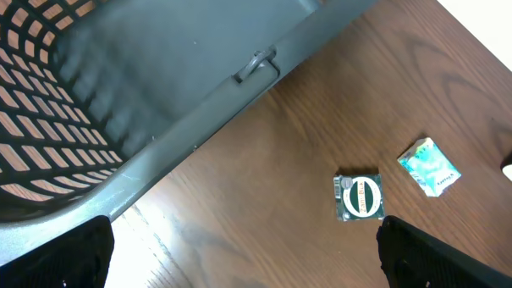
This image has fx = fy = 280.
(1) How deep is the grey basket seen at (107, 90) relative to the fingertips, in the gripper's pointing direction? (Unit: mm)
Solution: 306 mm
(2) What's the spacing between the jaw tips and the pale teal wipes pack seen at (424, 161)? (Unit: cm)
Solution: 39.5 cm
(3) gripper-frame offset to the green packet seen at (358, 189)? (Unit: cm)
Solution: 16.2 cm right, 16.4 cm down, 24.3 cm forward
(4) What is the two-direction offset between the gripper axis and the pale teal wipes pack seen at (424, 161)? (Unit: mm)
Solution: 261 mm right, 133 mm down
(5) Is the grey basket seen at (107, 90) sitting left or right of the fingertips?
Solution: Left
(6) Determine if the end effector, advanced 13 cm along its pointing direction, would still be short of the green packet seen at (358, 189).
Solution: Yes
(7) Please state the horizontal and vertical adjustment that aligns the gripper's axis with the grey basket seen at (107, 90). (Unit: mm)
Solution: 194 mm left, 40 mm down
